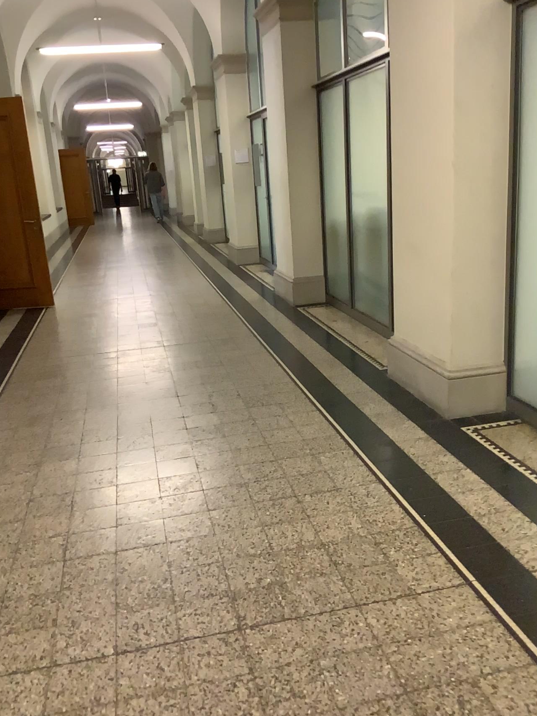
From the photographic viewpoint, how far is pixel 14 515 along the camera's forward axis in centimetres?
303

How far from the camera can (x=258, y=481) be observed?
3.20 metres

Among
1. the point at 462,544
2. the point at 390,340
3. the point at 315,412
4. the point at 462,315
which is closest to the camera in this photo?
the point at 462,544

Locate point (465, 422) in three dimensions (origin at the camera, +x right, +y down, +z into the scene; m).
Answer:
(1.10, 0.36, 3.76)

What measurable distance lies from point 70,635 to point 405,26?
3.36m

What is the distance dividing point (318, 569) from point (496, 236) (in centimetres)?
215

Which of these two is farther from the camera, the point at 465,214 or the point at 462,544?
the point at 465,214

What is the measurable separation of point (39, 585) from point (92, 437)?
4.65ft

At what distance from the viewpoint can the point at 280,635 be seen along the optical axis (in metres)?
2.16

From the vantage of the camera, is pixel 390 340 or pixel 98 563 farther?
pixel 390 340

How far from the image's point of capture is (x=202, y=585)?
2.44 metres

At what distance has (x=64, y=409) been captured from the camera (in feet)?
14.3

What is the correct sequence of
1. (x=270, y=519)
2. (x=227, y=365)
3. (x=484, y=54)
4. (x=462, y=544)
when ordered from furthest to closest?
(x=227, y=365)
(x=484, y=54)
(x=270, y=519)
(x=462, y=544)

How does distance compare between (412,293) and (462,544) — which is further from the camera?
(412,293)

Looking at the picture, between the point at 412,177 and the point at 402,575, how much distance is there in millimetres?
2394

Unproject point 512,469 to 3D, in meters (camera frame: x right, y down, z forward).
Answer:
(1.14, 0.52, 3.14)

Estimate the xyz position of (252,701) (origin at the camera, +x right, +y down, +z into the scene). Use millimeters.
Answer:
(-46, 963, 1902)

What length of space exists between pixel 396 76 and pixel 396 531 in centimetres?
253

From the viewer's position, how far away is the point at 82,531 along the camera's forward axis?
112 inches

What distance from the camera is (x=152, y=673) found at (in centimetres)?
204

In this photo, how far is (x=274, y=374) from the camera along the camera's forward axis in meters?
4.71

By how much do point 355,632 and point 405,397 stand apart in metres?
2.23

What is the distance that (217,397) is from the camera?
4384 millimetres
